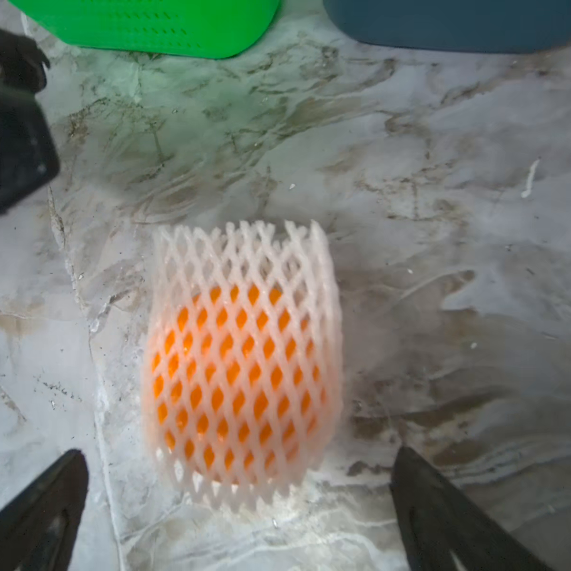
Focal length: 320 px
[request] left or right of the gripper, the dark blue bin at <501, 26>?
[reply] Right
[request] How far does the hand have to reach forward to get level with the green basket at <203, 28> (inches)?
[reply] 6.4 in
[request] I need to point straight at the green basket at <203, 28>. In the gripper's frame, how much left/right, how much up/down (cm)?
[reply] Left 2.3 cm, then up 12.8 cm
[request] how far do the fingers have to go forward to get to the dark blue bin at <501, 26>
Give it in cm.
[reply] 11.9 cm
